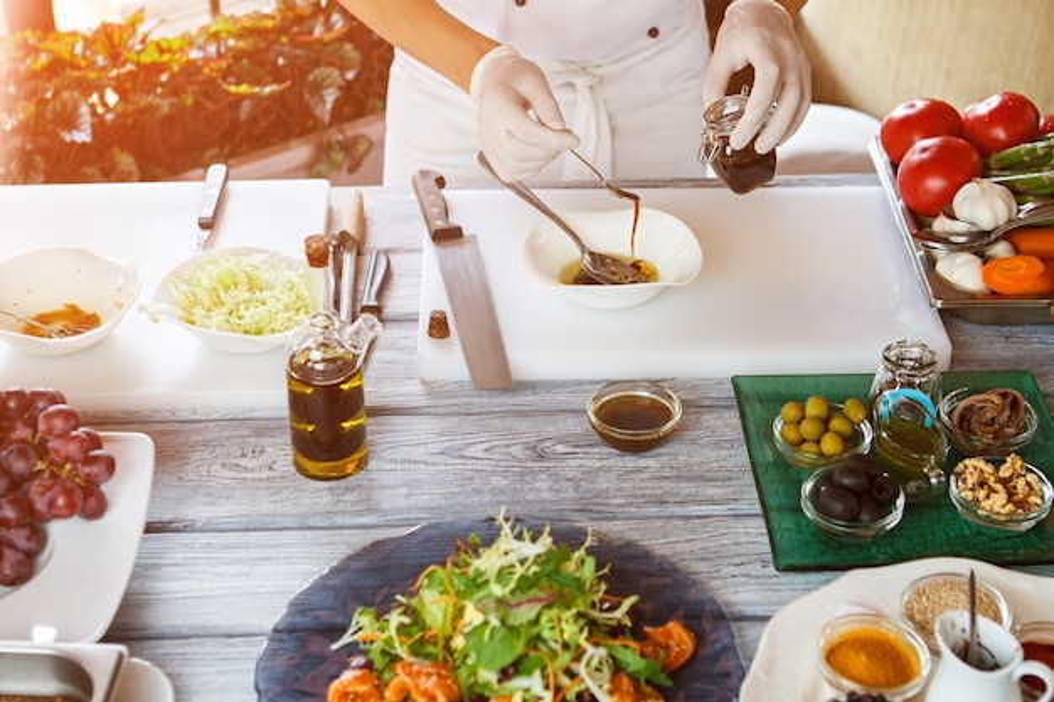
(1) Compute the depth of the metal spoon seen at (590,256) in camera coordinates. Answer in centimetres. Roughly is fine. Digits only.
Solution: 198
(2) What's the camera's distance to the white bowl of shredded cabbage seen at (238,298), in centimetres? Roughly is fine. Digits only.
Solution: 188
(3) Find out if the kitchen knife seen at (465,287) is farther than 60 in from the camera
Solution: Yep
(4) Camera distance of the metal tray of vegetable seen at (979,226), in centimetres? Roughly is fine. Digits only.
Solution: 195
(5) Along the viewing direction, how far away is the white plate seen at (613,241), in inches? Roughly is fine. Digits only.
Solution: 80
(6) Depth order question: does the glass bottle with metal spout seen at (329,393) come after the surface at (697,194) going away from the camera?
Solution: Nope
